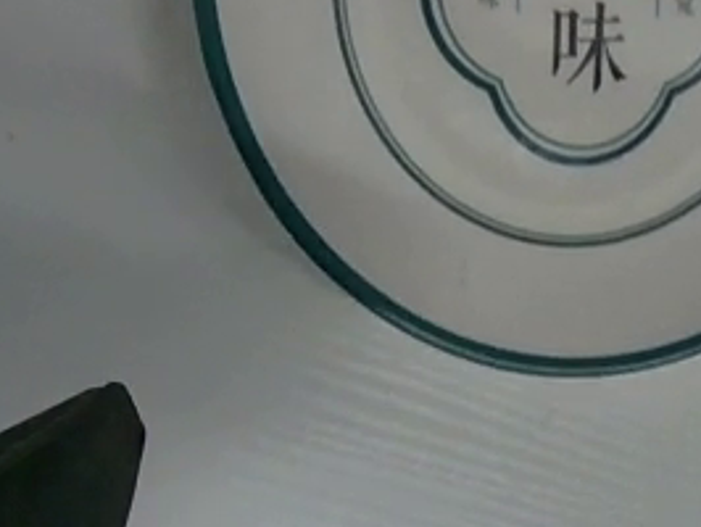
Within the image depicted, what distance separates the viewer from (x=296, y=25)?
21.4 centimetres

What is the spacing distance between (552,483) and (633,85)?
9.9 centimetres

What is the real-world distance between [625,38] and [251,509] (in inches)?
5.38

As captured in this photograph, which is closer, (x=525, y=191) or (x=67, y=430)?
(x=67, y=430)

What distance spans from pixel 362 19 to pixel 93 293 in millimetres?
78

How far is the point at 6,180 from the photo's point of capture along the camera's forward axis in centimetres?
20.8

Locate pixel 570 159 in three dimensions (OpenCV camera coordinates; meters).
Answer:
(0.051, -0.024, 0.235)

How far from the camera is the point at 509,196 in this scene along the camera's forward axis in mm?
233

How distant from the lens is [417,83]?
0.223 m

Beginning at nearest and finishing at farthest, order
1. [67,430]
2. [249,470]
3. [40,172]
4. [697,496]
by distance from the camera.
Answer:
[67,430] < [40,172] < [249,470] < [697,496]

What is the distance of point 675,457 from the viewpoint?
0.855 feet

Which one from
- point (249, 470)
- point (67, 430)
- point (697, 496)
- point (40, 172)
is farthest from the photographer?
point (697, 496)

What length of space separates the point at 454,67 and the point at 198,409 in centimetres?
9.2

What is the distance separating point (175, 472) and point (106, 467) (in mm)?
89

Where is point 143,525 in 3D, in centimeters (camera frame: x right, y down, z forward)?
(-4.4, 5.7, 23.0)

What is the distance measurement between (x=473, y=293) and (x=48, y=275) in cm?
9.0

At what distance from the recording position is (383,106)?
0.222 metres

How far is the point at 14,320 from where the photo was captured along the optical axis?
0.703 feet

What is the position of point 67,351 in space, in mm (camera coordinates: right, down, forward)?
(-57, 18, 218)

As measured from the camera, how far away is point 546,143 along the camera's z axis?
233 millimetres

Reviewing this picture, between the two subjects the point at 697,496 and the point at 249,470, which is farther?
the point at 697,496

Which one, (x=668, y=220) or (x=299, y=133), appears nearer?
(x=299, y=133)

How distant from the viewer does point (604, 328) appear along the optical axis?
24.7 centimetres
